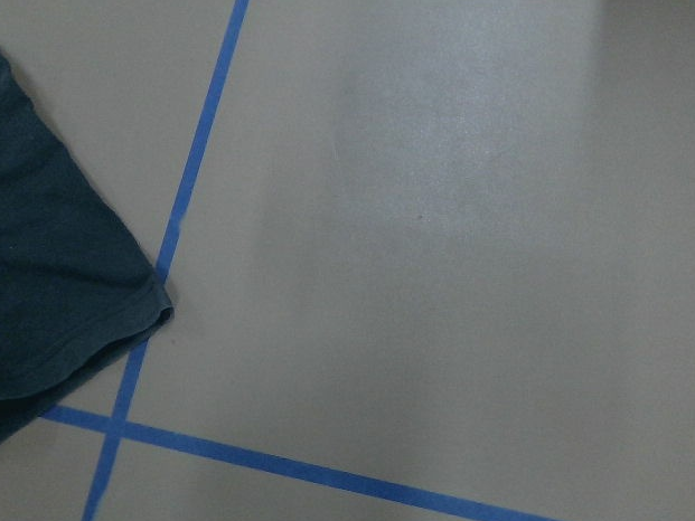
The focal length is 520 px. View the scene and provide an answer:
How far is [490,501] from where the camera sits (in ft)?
0.97

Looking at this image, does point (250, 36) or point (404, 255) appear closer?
point (404, 255)

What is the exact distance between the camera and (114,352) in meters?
0.33

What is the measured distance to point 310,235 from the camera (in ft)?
1.10

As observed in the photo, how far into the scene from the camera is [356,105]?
0.35 metres

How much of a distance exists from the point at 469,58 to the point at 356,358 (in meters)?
0.22

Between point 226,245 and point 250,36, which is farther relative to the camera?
point 250,36

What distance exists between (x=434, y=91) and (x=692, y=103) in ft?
0.55

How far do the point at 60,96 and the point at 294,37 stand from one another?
0.17m

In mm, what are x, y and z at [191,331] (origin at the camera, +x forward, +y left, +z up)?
(327, 98, -45)

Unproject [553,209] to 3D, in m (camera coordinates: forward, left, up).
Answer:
(0.328, -0.131, 0.032)

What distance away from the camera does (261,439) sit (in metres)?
0.31

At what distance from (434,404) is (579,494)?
9.4 centimetres

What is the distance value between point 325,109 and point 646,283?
0.765 feet

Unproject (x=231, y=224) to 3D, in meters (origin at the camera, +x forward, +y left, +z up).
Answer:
(0.340, 0.076, 0.024)

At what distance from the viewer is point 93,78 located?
1.209ft

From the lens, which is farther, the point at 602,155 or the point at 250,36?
the point at 250,36

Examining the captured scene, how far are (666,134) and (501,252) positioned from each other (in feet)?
0.44

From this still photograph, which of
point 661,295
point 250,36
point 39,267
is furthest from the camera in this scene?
point 250,36

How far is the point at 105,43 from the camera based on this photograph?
0.37m

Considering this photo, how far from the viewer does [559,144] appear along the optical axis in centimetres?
33.6

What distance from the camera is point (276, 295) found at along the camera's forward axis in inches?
12.92

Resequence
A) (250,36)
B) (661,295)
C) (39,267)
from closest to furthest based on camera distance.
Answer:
(661,295)
(39,267)
(250,36)
